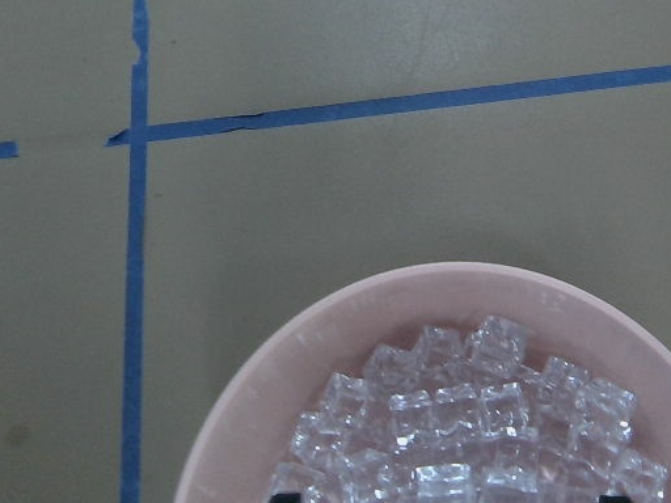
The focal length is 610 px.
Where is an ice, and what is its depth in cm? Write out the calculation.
Position in the image: (502, 404)
Opposite edges: (482, 410), (525, 404)
Size in the image = sqrt((525 - 482)^2 + (410 - 404)^2) = 43 px
True size ≈ 1.9 cm
Distance = focal length * true size / size in the image = 610 * 1.9 / 43 = 27.0 cm
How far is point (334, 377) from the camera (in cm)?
27.9
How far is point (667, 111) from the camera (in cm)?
34.5
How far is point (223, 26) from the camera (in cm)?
36.9
